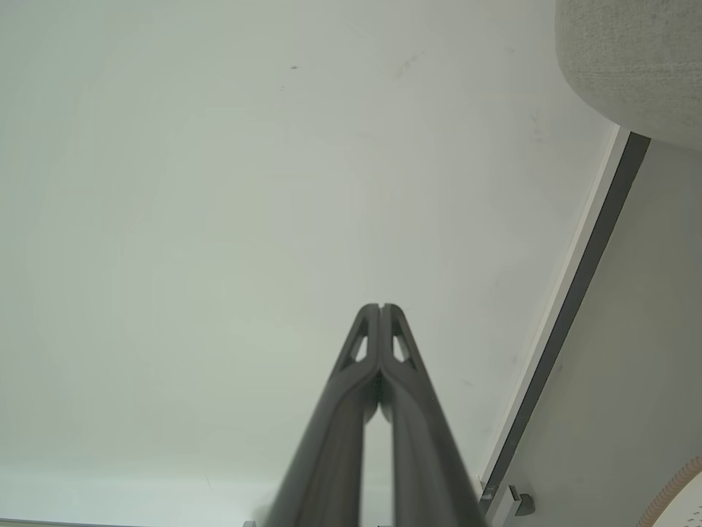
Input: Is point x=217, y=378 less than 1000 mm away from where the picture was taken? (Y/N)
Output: Y
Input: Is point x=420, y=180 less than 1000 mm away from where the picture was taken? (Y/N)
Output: Y
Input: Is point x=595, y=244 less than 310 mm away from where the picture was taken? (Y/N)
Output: N
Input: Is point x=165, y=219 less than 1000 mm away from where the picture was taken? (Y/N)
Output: Y
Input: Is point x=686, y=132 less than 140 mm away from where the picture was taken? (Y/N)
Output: N
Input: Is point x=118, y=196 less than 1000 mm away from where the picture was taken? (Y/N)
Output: Y
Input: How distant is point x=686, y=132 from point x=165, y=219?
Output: approx. 695 mm
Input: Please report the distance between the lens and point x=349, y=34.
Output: approx. 525 mm
